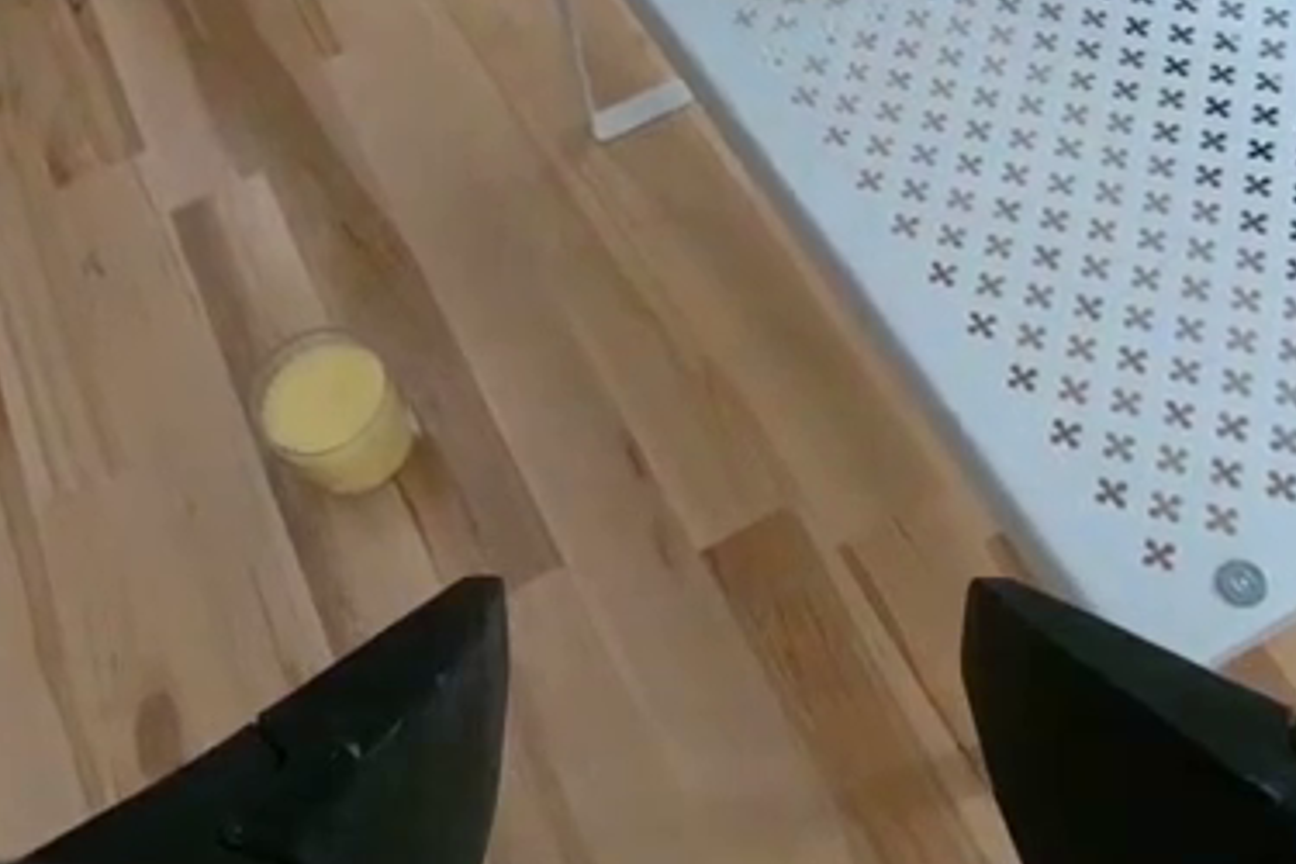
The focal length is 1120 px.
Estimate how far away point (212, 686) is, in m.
0.397
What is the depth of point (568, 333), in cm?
44.9
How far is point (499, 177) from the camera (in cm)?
48.5
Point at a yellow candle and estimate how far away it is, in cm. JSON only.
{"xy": [333, 409], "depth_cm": 39.6}
